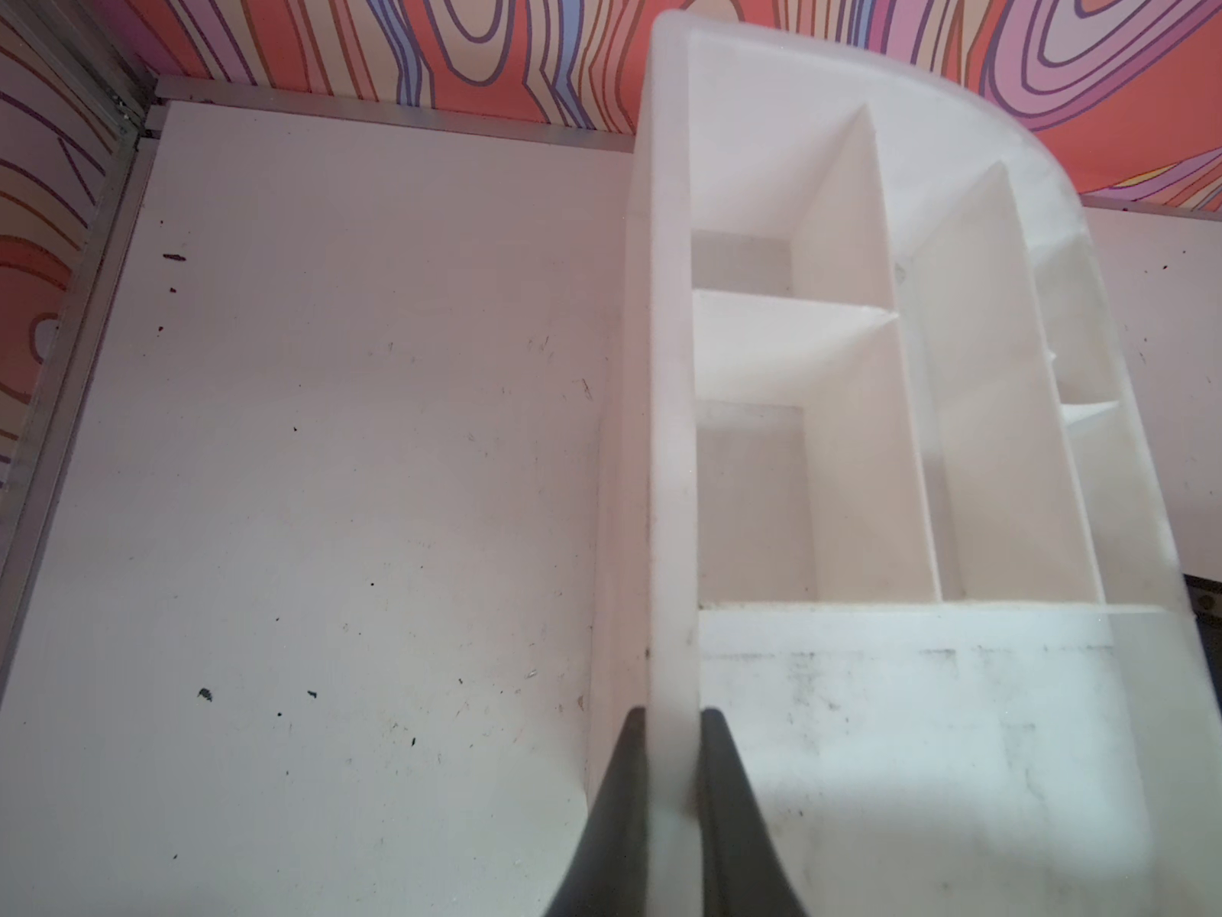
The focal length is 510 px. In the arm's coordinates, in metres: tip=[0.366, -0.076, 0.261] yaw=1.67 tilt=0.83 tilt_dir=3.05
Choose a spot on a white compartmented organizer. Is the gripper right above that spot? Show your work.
White compartmented organizer: pixel (909, 708)
Going straight down, the gripper lands at: (671, 740)
Offset right in the picture ≈ 0.079 m
Offset up in the picture ≈ -0.001 m
Picture right, in the arm's axes = (cos(yaw), sin(yaw)) = (cos(1.67), sin(1.67)) = (-0.099, 0.995)
Picture up, in the arm's axes = (-sin(yaw), cos(yaw)) = (-0.995, -0.099)
Move = offset right * picture right + offset up * picture up = 0.079 * (-0.099, 0.995) + (-0.001) * (-0.995, -0.099) = (-0.007, 0.079) m
Goal = tip + move = (0.366, -0.076) + (-0.007, 0.079) = (0.359, 0.003) m
Distance to move = sqrt((-0.007)^2 + 0.079^2) = 0.079 m
Lined up (within 0.02 m)? 0.079 >= 0.02, so no
